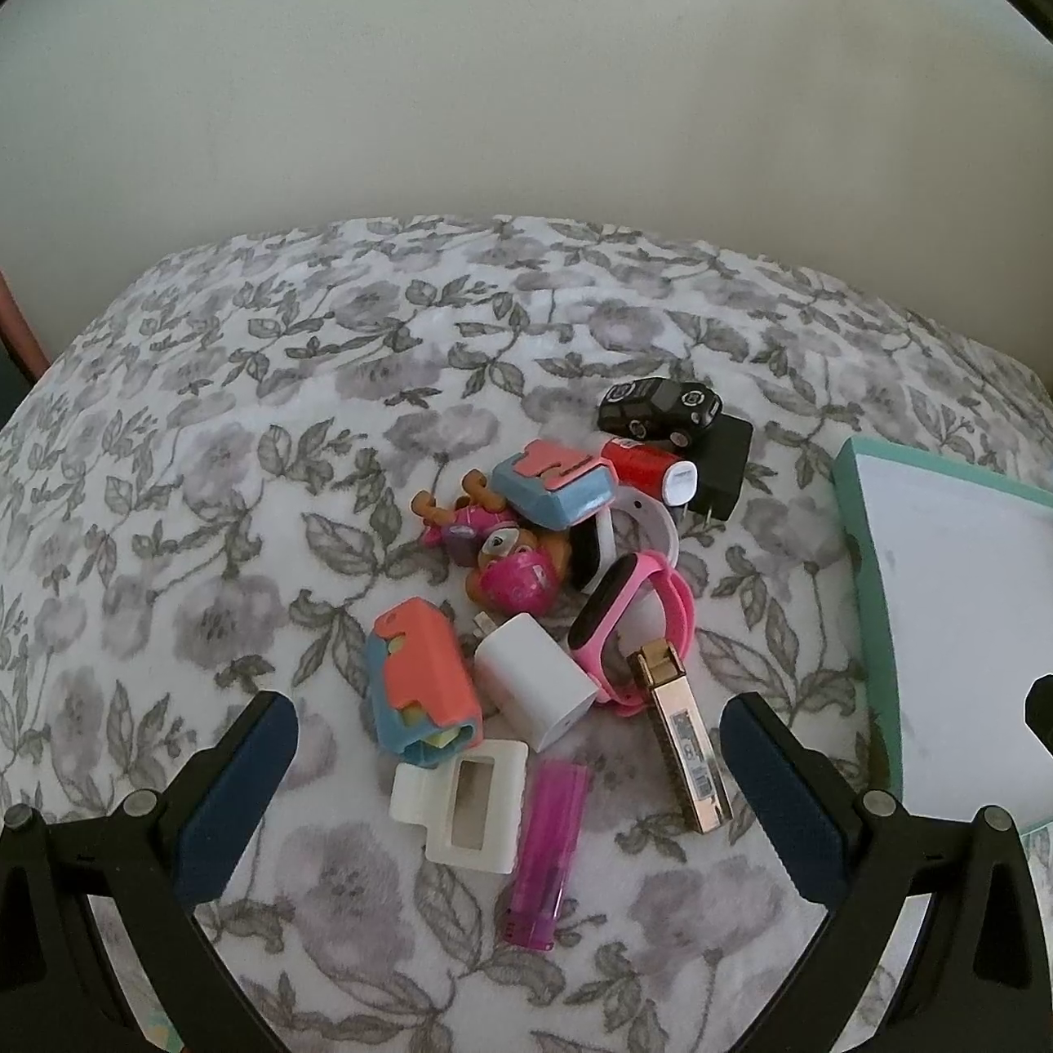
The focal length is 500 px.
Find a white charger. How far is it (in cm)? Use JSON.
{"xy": [537, 678], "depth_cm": 17.7}
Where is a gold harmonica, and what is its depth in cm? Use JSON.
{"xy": [684, 739], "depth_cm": 17.4}
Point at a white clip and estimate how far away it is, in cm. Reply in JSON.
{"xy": [464, 805], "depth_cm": 17.4}
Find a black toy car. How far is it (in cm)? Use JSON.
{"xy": [659, 409], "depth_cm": 24.1}
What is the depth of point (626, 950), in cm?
15.4
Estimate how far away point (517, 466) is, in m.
0.245
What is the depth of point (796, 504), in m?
0.254
